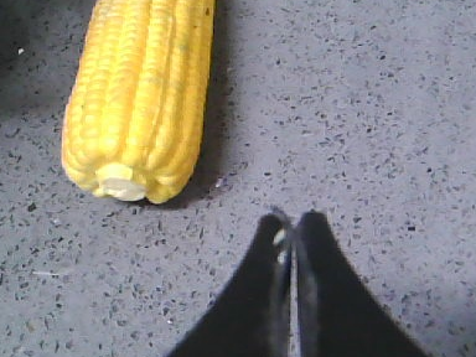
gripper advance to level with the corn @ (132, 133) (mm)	92
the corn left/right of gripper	left
